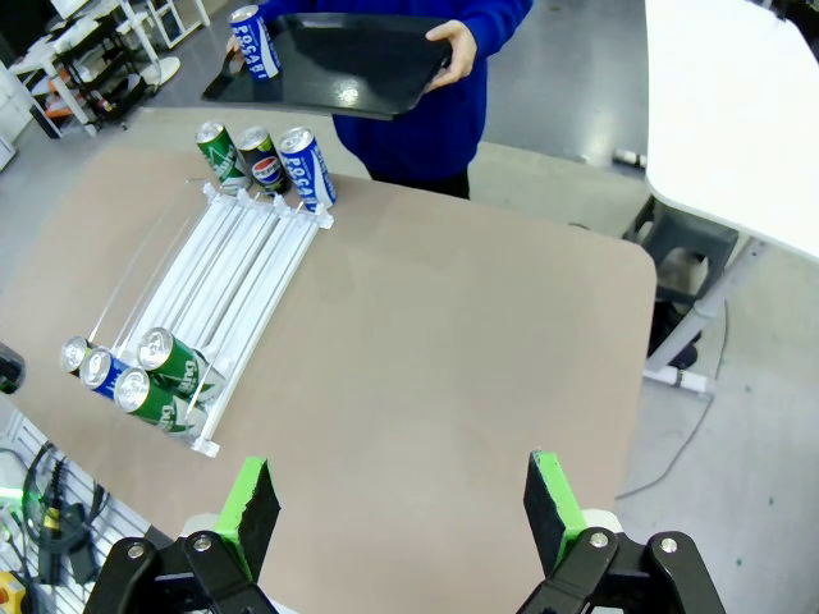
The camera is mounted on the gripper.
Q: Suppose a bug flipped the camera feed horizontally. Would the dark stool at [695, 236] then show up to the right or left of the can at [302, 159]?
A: Left.
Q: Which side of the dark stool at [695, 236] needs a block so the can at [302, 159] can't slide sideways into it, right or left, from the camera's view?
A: Left.
